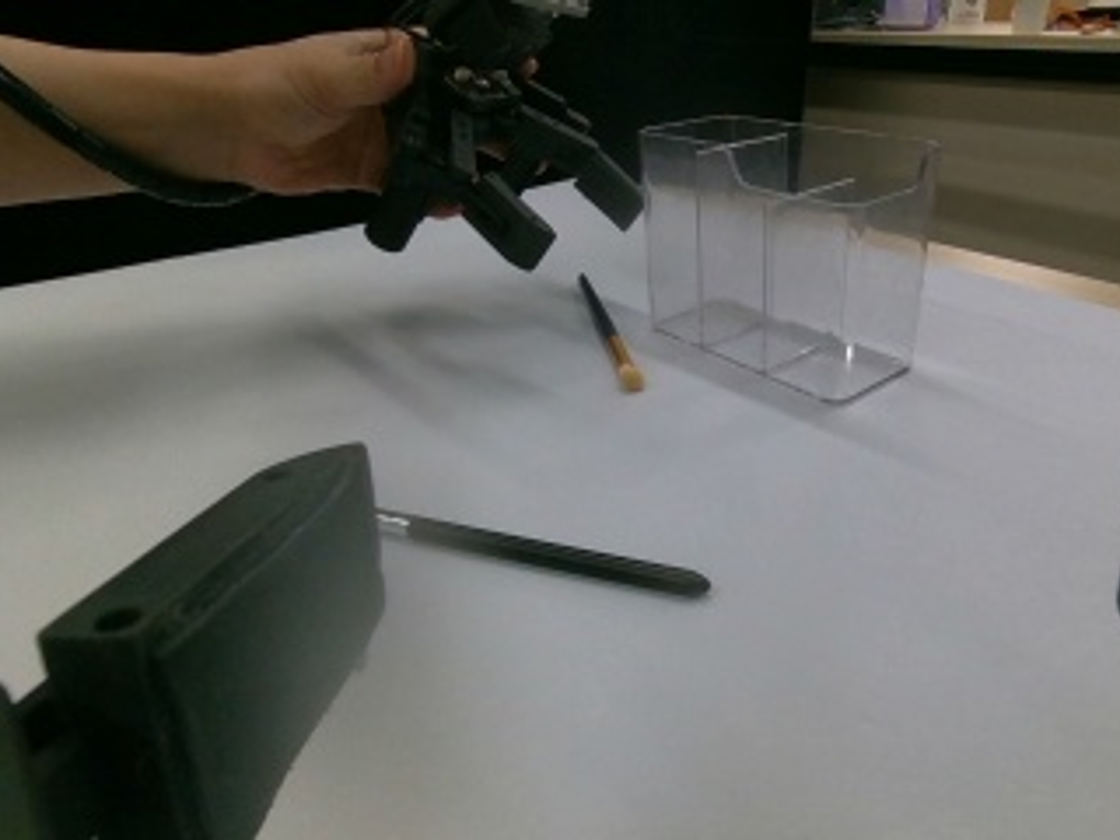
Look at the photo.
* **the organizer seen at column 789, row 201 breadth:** 5.1 in
